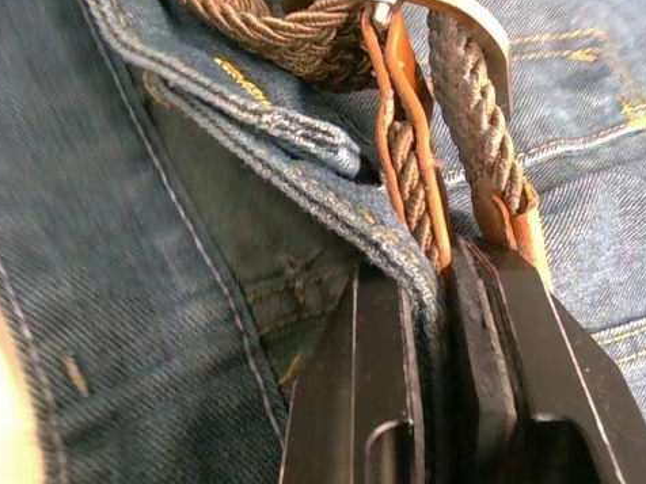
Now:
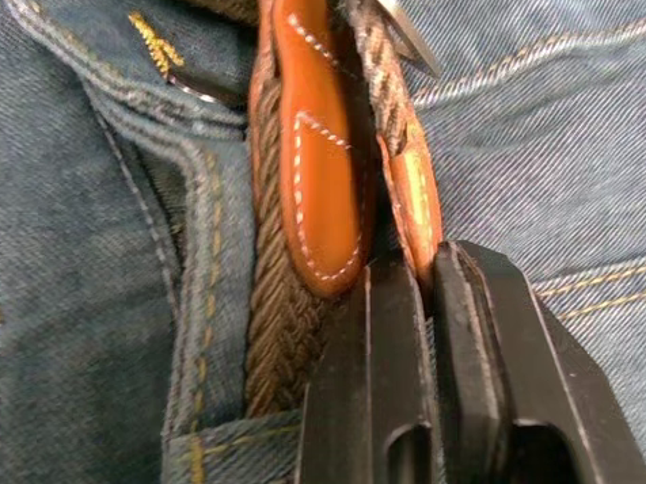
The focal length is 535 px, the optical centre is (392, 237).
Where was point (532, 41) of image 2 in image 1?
[540, 142]
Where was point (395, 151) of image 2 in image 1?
moved
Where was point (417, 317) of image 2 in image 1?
on the gripper
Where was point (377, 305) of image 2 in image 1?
on the gripper
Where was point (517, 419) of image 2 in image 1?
on the gripper
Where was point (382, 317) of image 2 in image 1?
on the gripper
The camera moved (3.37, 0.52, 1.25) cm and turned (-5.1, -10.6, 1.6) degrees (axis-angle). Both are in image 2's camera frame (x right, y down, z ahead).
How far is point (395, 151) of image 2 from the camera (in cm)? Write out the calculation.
Same point in image 1: it moved, so can't triangulate
Estimated depth ≈ 8.8 cm
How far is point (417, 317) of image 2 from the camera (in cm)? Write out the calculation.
Same point in image 1: it moves with the camera, so can't triangulate
Estimated depth ≈ 7.2 cm
